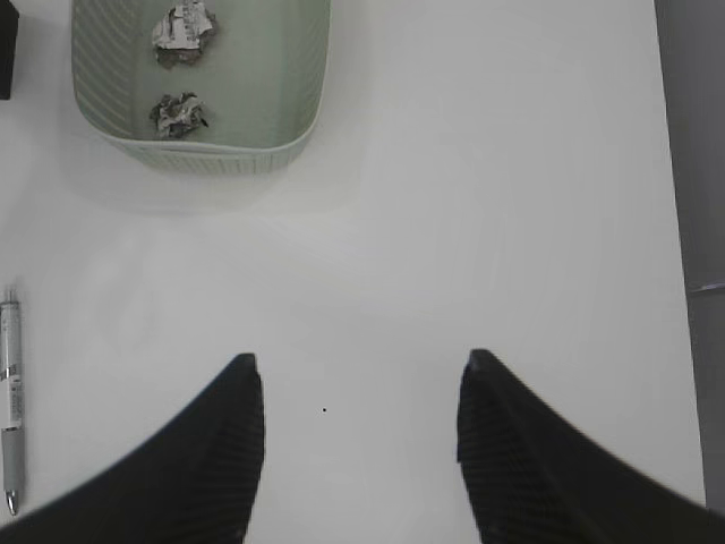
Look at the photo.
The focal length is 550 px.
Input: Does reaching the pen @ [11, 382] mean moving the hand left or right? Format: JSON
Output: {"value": "left"}
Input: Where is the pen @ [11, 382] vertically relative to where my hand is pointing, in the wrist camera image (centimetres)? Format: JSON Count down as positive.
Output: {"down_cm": 16.5}
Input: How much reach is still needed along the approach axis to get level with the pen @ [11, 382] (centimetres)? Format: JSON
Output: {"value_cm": 21.5}
